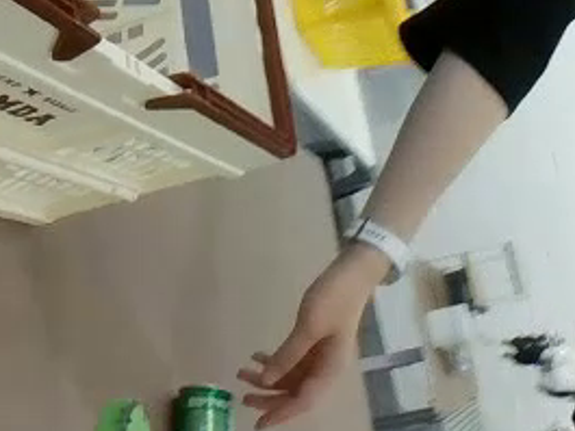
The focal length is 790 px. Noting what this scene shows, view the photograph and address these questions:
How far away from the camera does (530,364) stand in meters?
2.753

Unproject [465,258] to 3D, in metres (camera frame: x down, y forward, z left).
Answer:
(0.179, 3.153, -0.723)

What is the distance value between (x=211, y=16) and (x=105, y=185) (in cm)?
14.6

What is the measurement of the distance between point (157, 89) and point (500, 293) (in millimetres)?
2825

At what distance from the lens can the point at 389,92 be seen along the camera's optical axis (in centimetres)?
476.3

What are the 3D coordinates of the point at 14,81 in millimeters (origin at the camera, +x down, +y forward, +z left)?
(-54, 306, 112)

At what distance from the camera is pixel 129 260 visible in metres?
0.673

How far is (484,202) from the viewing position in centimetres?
457.8

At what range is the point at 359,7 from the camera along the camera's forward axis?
4.594 ft

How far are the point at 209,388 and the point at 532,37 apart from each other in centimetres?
47.9

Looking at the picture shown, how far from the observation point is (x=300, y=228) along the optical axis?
3.769 ft

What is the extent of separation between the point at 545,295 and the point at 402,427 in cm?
207.0

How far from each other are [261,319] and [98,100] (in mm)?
613

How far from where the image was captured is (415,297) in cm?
271.0

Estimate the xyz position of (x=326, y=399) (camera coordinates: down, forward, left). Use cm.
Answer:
(25.6, 107.5, -5.3)

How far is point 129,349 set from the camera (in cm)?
64.1

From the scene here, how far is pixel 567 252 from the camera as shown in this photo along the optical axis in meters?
4.367

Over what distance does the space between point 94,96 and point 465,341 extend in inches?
99.44
